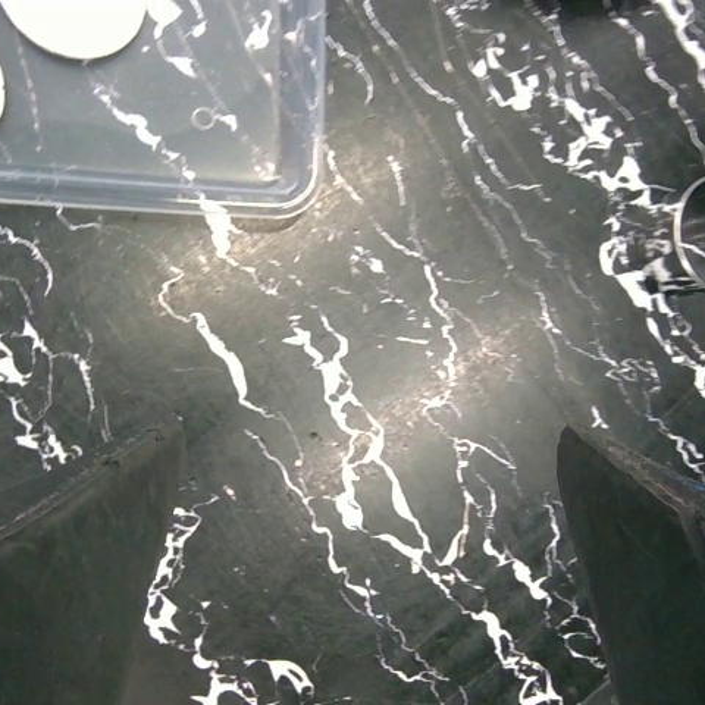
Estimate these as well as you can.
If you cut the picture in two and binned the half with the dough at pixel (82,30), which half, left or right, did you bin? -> left
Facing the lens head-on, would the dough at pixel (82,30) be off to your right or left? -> right
